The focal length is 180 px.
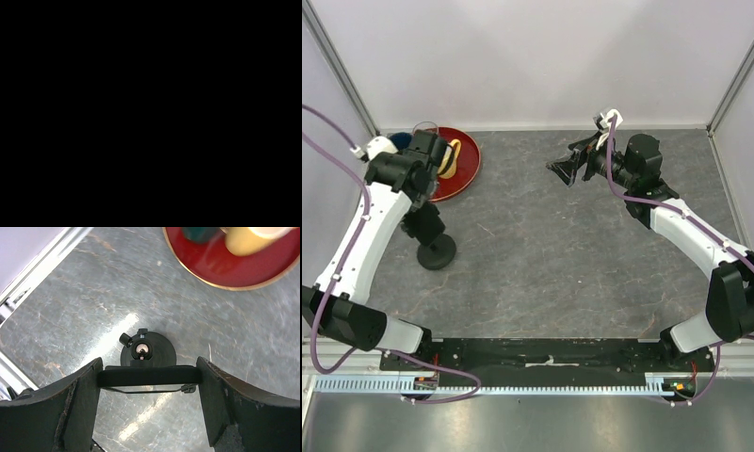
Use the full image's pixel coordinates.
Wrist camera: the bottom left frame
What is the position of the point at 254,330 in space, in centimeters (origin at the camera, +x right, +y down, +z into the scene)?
(21.8, -2.1, 39.2)

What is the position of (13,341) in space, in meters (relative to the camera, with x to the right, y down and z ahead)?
(-0.303, 0.003, 0.395)

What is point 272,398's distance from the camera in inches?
2.80

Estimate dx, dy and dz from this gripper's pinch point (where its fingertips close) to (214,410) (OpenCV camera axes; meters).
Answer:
(0.037, 0.022, -0.044)

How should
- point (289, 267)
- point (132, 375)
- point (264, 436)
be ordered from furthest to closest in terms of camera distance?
point (289, 267) → point (132, 375) → point (264, 436)

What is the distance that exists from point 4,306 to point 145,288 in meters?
0.318

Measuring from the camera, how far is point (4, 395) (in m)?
0.401

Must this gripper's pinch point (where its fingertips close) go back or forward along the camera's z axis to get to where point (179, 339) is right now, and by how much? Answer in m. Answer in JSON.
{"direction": "forward", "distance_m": 0.244}

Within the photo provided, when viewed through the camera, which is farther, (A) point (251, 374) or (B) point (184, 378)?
(A) point (251, 374)

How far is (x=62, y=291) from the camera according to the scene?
1.273ft

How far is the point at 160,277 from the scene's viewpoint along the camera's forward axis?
0.386 meters

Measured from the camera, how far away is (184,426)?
1.330ft

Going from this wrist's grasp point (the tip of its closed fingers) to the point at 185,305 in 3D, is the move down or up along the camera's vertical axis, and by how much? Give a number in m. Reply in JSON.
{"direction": "up", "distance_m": 0.093}

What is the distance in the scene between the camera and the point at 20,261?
0.408 meters

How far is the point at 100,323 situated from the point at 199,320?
0.695ft

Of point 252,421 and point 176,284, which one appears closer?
point 252,421

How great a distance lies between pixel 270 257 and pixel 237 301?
0.362ft

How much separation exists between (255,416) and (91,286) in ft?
1.279

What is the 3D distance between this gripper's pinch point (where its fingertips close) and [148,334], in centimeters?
22.6

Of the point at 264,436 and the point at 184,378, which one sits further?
the point at 184,378

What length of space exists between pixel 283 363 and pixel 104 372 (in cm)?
41.6

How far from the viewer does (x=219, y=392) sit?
9.6 centimetres

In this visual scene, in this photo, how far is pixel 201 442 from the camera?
1.338 feet

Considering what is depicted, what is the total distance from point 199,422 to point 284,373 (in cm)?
21.4

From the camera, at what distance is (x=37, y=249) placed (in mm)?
415

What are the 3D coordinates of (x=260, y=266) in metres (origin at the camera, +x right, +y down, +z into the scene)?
(0.225, -0.153, 0.379)

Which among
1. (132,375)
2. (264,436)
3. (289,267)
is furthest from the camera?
(289,267)
